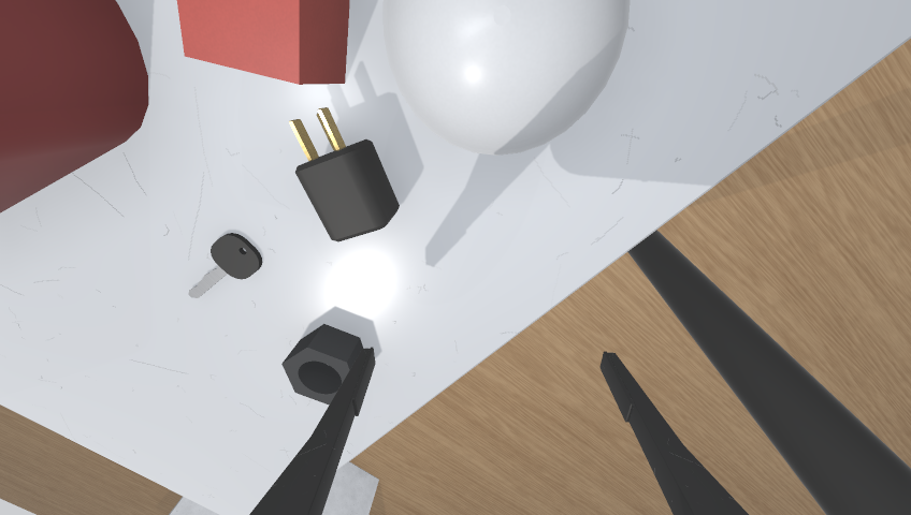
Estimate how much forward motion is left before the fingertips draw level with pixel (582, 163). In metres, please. Roughly 0.034 m.
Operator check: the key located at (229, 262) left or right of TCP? The answer is left.
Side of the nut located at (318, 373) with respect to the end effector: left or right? The answer is left.
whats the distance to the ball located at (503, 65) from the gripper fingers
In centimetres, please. That's about 11.3 cm.
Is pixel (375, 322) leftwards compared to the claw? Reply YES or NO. YES
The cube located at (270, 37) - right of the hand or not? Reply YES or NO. NO
